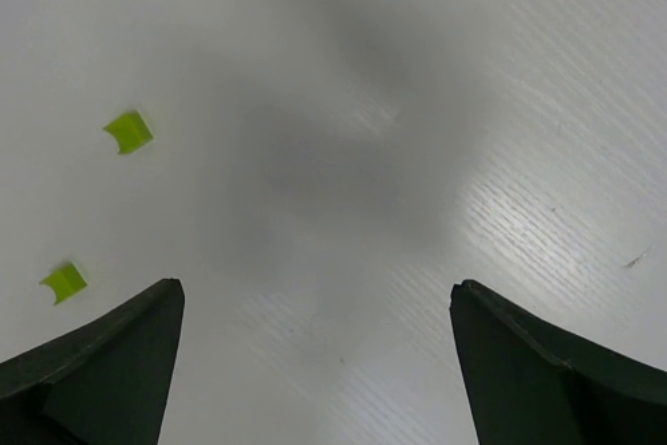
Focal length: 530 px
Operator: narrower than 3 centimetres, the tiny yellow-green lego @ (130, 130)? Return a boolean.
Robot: True
